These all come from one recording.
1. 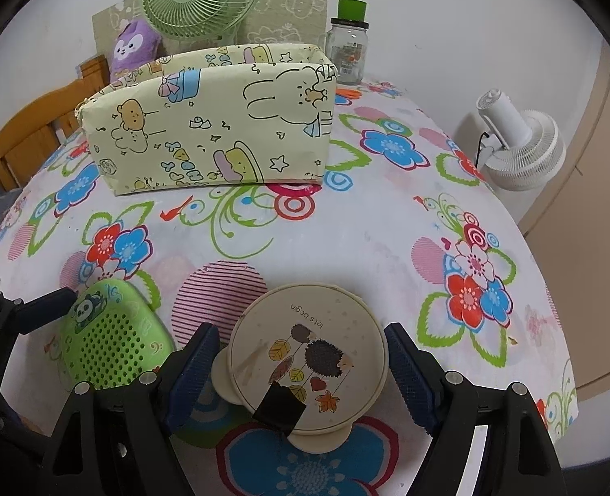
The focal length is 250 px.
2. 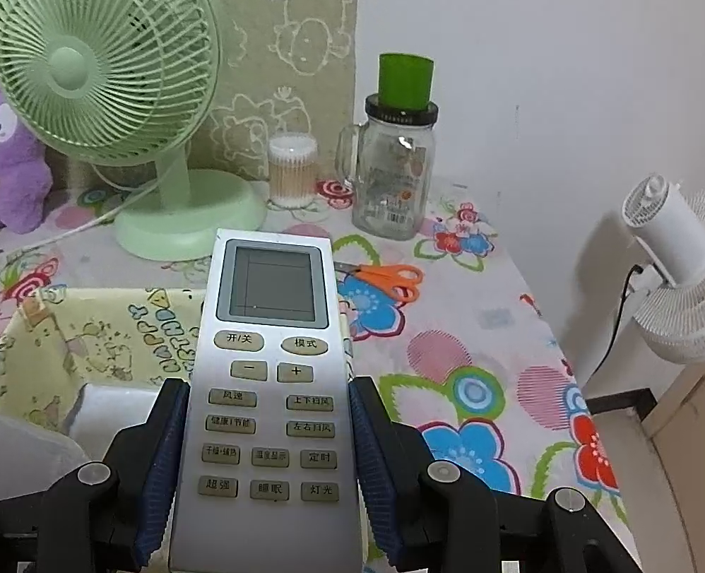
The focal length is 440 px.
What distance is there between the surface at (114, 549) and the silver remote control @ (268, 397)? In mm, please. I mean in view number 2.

58

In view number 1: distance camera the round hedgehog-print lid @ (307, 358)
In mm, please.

101

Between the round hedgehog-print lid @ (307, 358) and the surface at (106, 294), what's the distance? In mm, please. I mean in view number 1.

129

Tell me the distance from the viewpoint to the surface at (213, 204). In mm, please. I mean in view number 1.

179

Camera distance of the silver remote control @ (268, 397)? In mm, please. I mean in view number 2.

110

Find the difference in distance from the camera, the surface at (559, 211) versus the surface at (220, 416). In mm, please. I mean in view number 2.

547

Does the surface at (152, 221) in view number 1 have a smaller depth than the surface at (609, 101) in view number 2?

Yes.

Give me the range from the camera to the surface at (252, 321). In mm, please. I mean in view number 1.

112

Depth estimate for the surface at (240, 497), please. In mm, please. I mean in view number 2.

90

